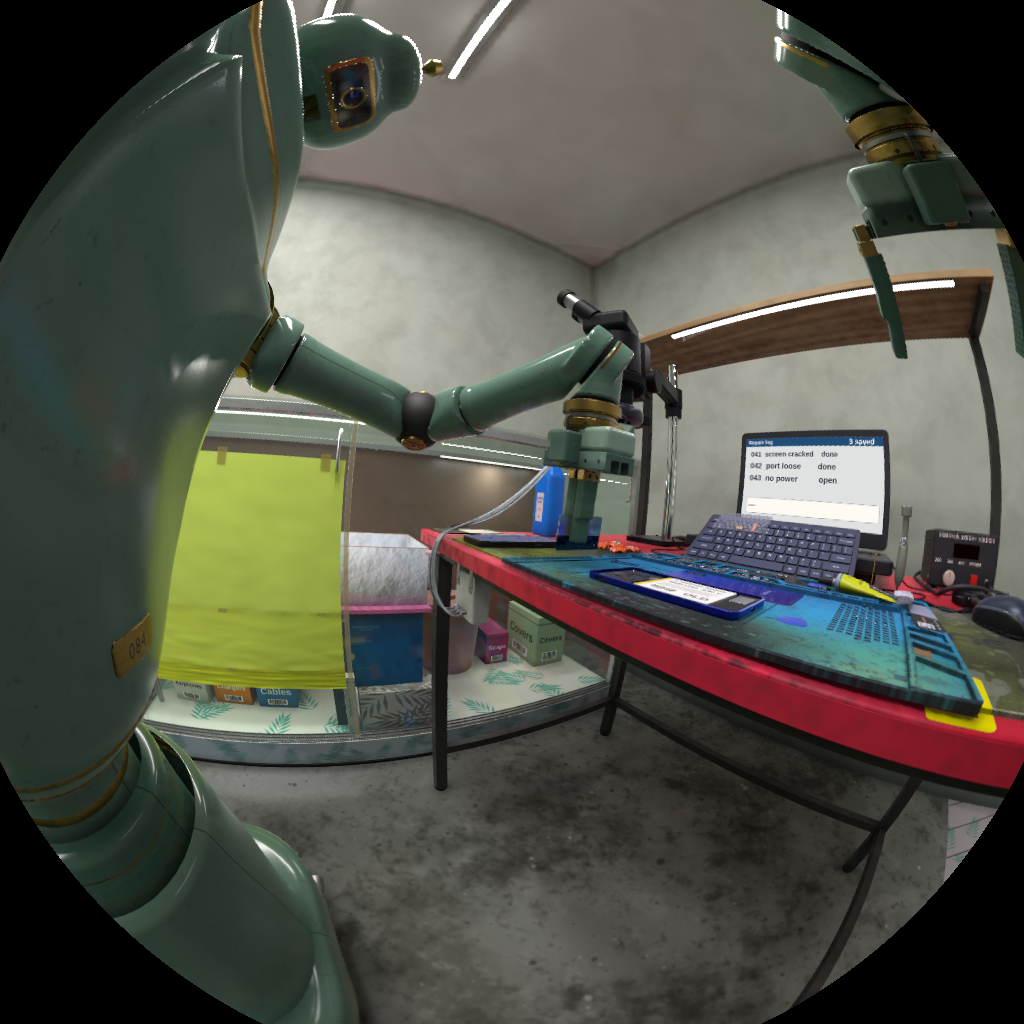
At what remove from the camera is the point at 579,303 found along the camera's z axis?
0.518 meters

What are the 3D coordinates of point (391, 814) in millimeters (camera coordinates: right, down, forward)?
(-312, 783, 605)

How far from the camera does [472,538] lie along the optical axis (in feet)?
1.738

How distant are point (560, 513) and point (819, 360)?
1171 mm

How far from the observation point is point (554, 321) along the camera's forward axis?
1.803 metres

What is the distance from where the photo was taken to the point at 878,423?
25.27 inches

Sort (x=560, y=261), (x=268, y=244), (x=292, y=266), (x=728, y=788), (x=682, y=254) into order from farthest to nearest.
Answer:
(x=560, y=261) → (x=682, y=254) → (x=292, y=266) → (x=728, y=788) → (x=268, y=244)

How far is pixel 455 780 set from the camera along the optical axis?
30.91 inches

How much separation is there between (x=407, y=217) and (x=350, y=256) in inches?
16.58

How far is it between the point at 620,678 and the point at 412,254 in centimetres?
210.2

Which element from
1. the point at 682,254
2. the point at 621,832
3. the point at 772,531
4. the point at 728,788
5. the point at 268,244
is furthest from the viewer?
the point at 682,254

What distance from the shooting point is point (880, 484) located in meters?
0.387

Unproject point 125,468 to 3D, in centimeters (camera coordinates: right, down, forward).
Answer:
(-20.4, -2.3, 9.6)

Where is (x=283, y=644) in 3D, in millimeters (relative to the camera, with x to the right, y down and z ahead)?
(-574, 333, 685)

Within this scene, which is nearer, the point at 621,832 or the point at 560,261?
the point at 621,832

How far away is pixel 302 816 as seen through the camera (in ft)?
1.651

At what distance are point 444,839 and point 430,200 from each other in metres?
2.696

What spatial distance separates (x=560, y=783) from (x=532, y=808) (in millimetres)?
139

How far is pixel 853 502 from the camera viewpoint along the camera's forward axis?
1.444 ft

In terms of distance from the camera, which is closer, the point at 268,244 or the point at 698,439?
the point at 268,244

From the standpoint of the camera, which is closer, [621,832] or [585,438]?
[585,438]

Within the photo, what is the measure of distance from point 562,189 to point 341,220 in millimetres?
1157

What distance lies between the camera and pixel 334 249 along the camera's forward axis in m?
1.163
